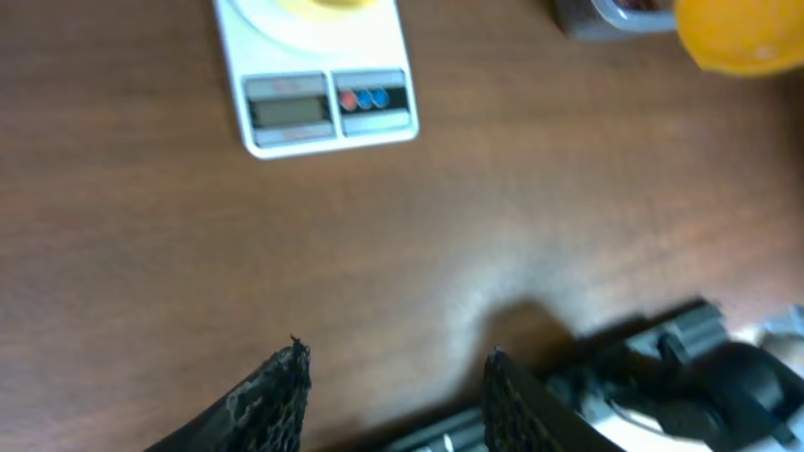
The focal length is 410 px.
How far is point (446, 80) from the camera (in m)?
0.413
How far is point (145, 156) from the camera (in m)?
0.309
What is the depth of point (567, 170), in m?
0.464
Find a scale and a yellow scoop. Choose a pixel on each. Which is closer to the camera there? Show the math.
Scale: at (317, 55), depth ≈ 34.1 cm
Yellow scoop: at (741, 35), depth ≈ 17.7 cm
Depths: 17.7 < 34.1
Answer: yellow scoop
